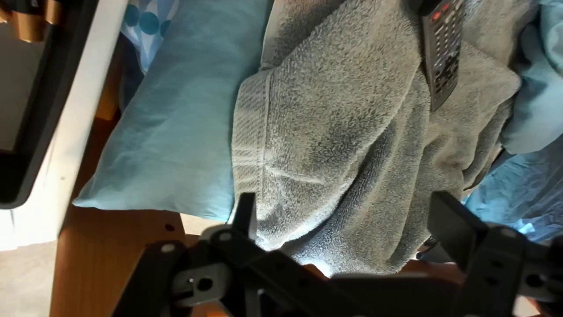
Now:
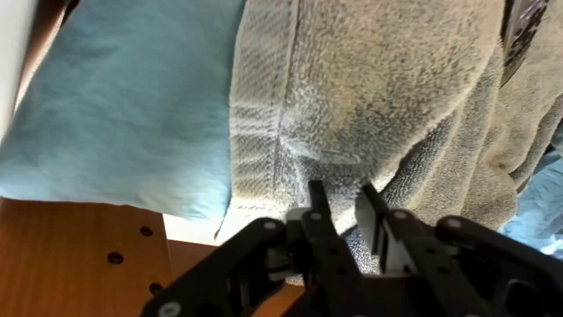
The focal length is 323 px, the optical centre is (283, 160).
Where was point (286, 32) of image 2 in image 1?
[263, 108]
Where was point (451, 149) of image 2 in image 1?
[398, 157]
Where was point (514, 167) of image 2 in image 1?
[467, 164]
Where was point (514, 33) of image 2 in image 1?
[434, 74]
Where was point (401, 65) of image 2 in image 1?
[337, 117]
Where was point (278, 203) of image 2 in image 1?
[266, 205]
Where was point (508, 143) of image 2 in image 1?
[456, 146]
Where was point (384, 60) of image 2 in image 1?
[325, 115]
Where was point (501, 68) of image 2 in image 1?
[429, 98]
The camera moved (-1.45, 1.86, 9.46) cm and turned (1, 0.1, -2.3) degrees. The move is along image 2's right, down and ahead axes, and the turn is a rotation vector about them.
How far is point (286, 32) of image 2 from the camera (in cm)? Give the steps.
In image 1: (263, 108)
Lens distortion: small
Corrected for the turn = (263, 108) rotated by (-1, -0.1, 2.3) degrees = (264, 113)
Disparity in y = 113 - 32 = 81 px
Pixels from centre = 113 - 160 = -47 px
Depth = (focal length · move down - pixels from centre · move ahead) / disparity = (323 · 1.86 - (-47) · 9.46) / 81 = (600.78 - (-444.62)) / 81 = 1045.4 / 81 = 12.9 cm
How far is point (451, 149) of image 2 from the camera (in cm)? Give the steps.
In image 1: (398, 157)
Lens distortion: small
Corrected for the turn = (398, 157) rotated by (-1, -0.1, 2.3) degrees = (397, 167)
Disparity in x = 397 - 451 = -54 px
Pixels from centre = 397 - 283 = 114 px
Depth = (focal length · move right - pixels from centre · move ahead) / disparity = (323 · (-1.45) - 114 · 9.46) / (-54) = (-468.35 - 1078.44) / (-54) = -1546.79 / (-54) = 28.6 cm
